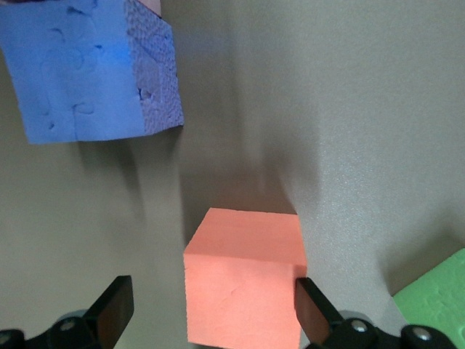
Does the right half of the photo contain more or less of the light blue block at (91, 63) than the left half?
less
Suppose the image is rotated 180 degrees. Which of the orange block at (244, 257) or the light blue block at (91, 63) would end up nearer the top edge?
the orange block
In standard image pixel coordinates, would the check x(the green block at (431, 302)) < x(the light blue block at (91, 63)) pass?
no
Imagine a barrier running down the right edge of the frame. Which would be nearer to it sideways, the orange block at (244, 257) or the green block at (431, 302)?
the green block
